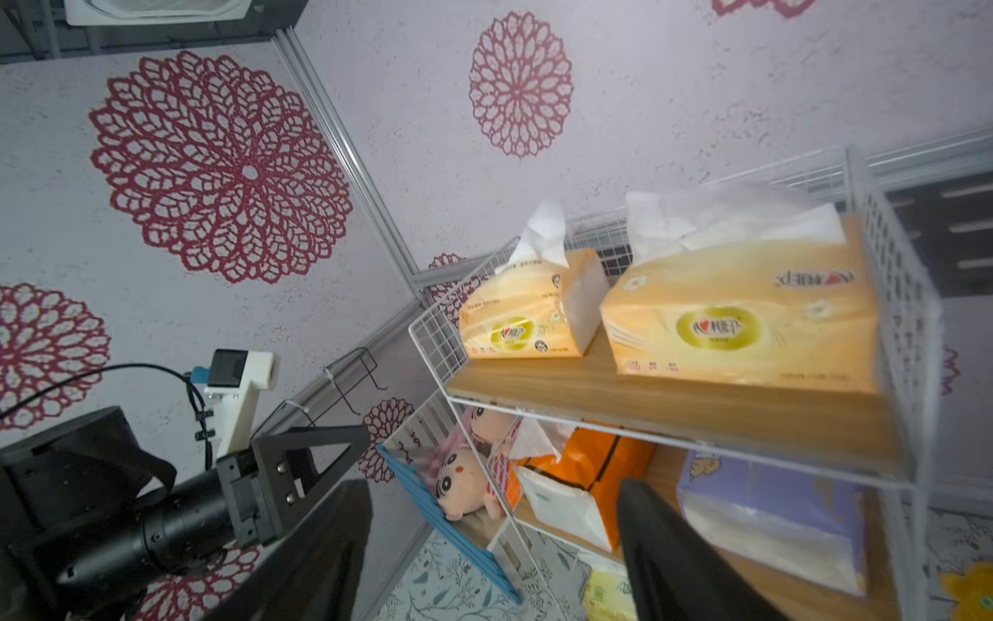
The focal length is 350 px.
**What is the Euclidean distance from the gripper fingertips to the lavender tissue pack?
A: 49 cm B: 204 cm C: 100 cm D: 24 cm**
D: 24 cm

